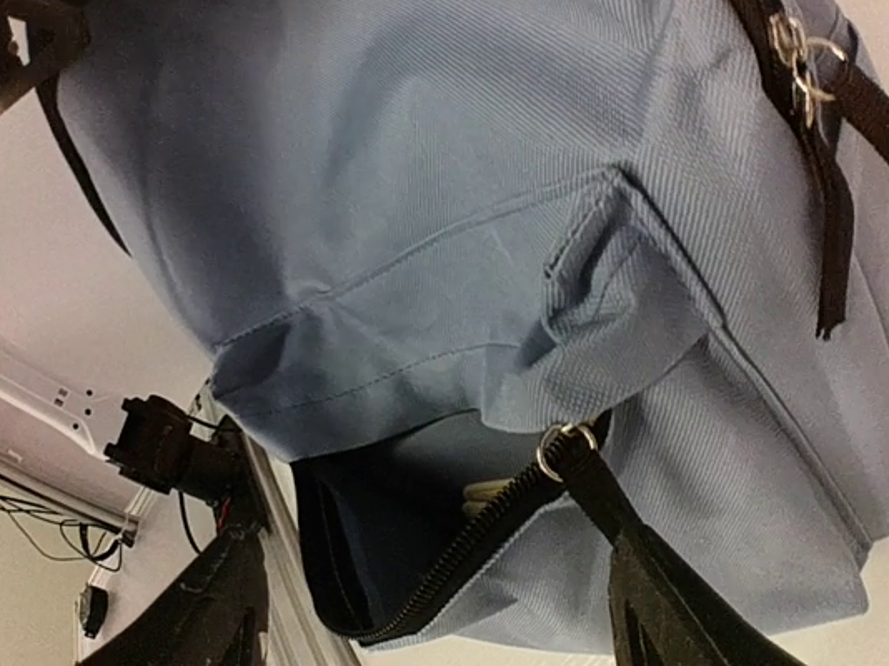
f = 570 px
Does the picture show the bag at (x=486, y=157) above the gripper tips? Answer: yes
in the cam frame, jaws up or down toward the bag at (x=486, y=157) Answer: up
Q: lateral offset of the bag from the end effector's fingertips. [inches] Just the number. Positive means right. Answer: 0.3
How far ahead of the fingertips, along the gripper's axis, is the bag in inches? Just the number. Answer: 3.1
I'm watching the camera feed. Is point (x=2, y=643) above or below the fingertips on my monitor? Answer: below
